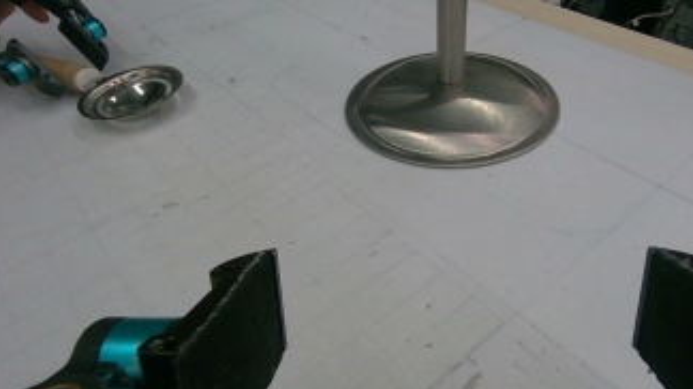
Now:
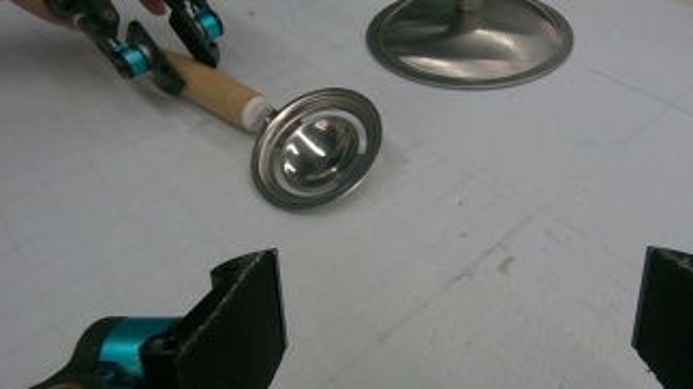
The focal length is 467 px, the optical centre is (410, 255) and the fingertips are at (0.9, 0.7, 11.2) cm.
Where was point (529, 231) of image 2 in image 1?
[500, 341]
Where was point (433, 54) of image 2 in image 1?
[412, 126]
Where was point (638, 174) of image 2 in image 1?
[622, 271]
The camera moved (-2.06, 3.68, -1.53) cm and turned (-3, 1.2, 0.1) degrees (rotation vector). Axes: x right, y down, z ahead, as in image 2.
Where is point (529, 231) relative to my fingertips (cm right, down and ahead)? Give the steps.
Same point in image 1: (500, 341)
Lens distortion: small
Corrected for the turn = (500, 341) rotated by (3, -1.2, -0.1) degrees = (489, 316)
Shift in y = 316 − 231 = 85 px
Pixels from centre = 316 − 255 = 61 px
Depth = (focal length × move down − pixels from centre × move ahead) / shift = (467 × 3.68 − 61 × (-1.53)) / 85 = (1718.56 − (-93.33)) / 85 = 1811.89 / 85 = 21.3 cm
Right of the camera = (x − centre x) × depth / focal length = (529 − 410) × 21.3 / 467 = 5.4 cm
Down from the camera = (y − centre y) × depth / focal length = (231 − 255) × 21.3 / 467 = -1.1 cm
From the fingertips = (right, down, depth) − fingertips = (5.4, -1.1, 21.3) − (0.9, 0.7, 11.2) = (4.5, -1.8, 10.1) cm
If I closed now, would that point be between the fingertips? no
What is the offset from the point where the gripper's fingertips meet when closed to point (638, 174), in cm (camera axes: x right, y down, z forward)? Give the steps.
Same point in image 1: (622, 271)
Lens distortion: small
Corrected for the turn = (622, 271) rotated by (3, -1.2, -0.1) degrees = (610, 246)
Shift in y = 246 − 174 = 72 px
Pixels from centre = 246 − 255 = -9 px
Depth = (focal length × move down − pixels from centre × move ahead) / shift = (467 × 3.68 − (-9) × (-1.53)) / 72 = (1718.56 − 13.77) / 72 = 1704.79 / 72 = 23.7 cm
Right of the camera = (x − centre x) × depth / focal length = (638 − 410) × 23.7 / 467 = 11.6 cm
Down from the camera = (y − centre y) × depth / focal length = (174 − 255) × 23.7 / 467 = -4.1 cm
From the fingertips = (right, down, depth) − fingertips = (11.6, -4.1, 23.7) − (0.9, 0.7, 11.2) = (10.7, -4.8, 12.5) cm
If I closed now, would that point be between the fingertips? no
